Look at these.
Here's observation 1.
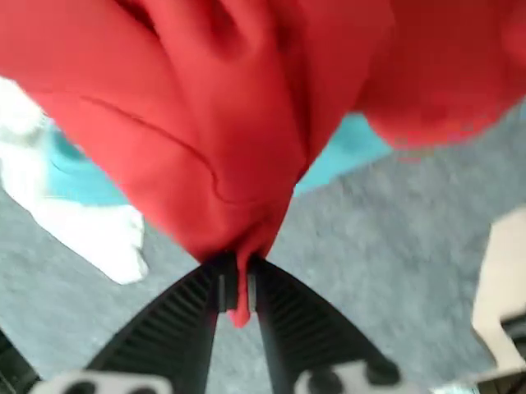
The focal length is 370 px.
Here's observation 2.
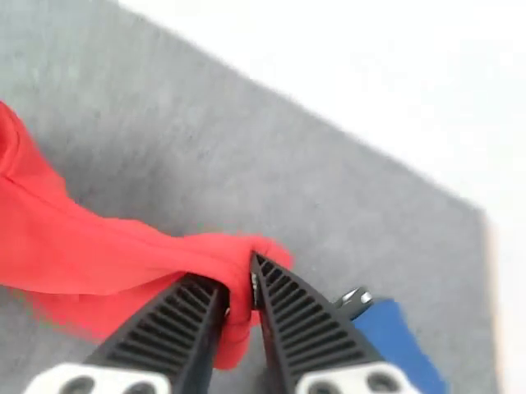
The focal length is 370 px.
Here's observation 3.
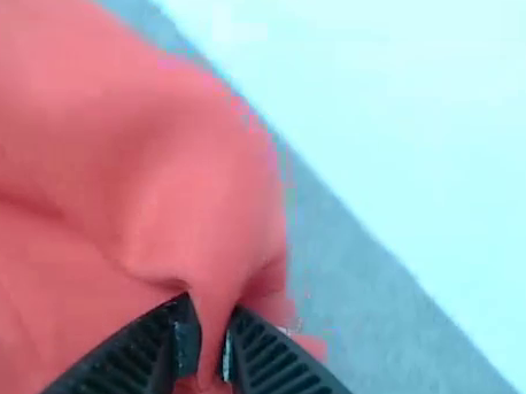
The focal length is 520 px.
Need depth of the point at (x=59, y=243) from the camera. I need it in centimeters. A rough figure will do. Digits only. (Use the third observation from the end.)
30
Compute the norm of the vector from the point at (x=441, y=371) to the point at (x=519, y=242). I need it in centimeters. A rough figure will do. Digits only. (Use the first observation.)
10
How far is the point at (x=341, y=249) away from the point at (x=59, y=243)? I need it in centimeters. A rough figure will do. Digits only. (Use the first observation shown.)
22
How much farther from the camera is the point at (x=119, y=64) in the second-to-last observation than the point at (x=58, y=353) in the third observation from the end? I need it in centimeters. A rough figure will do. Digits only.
8
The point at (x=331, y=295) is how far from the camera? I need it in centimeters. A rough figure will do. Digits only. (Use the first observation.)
24
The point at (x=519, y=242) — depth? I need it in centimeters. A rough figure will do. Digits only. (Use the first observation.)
19
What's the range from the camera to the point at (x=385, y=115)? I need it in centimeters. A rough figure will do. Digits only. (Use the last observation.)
46
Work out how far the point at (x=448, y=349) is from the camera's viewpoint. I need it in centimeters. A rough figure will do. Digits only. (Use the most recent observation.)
51
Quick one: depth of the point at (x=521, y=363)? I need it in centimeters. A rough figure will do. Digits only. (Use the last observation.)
52
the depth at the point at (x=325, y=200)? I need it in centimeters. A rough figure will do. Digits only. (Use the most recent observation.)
51
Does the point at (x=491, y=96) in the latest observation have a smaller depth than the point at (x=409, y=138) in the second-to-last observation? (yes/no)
yes
